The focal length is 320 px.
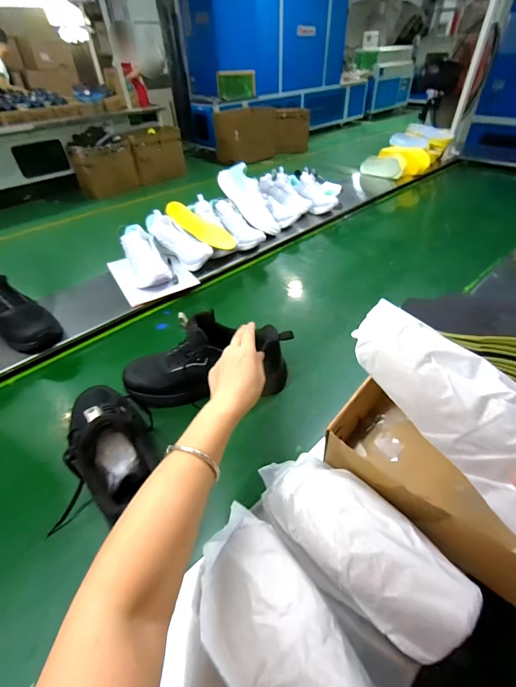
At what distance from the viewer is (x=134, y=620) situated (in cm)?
22.5

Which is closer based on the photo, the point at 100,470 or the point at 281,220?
the point at 100,470

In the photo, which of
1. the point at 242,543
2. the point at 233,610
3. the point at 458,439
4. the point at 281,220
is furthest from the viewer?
the point at 281,220

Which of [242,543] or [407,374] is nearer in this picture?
[407,374]

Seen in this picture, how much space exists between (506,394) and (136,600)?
0.304m

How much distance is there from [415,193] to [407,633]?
1.630 m

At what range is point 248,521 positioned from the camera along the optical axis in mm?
392

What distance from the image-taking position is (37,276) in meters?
1.751

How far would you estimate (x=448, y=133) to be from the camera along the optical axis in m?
1.550

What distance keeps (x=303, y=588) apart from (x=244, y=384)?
0.221 metres

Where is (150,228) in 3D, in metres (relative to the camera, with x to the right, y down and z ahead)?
(-0.296, -0.318, 0.888)

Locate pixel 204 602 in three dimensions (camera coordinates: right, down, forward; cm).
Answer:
(-6.0, 29.4, 36.5)

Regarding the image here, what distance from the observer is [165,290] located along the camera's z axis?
86.4cm

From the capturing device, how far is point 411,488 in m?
0.461

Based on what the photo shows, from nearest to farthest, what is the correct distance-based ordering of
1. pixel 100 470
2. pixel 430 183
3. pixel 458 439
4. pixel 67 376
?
pixel 458 439 → pixel 100 470 → pixel 67 376 → pixel 430 183

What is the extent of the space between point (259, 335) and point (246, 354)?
161 mm

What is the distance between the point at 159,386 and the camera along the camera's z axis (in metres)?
0.568

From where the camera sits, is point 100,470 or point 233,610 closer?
point 233,610

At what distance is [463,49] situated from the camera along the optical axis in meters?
1.659

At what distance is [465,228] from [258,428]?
3.675ft

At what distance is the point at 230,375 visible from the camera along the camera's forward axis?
16.21 inches

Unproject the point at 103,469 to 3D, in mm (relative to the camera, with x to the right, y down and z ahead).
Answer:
(-206, 167, 428)

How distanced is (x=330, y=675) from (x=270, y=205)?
1.071 m
